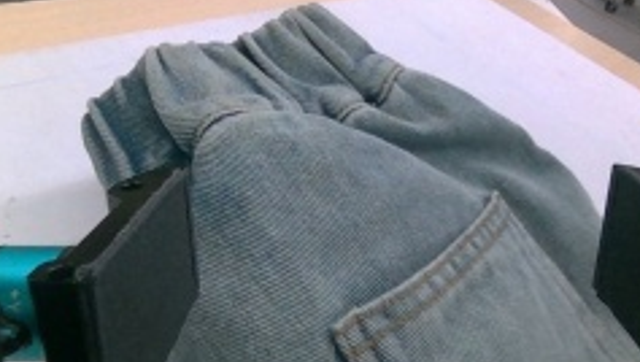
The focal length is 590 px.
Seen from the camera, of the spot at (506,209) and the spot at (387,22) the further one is the spot at (387,22).
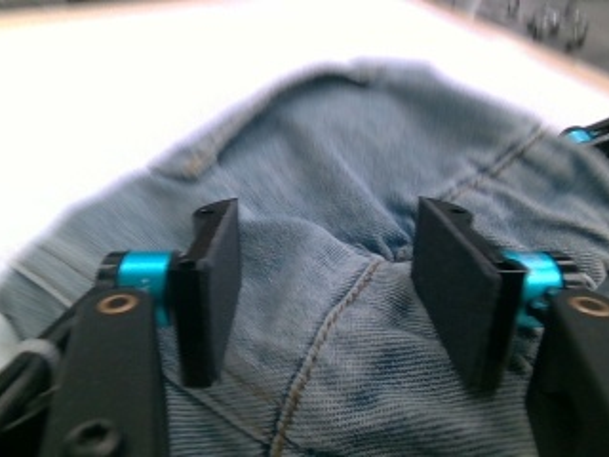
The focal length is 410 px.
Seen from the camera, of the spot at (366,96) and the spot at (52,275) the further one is the spot at (366,96).
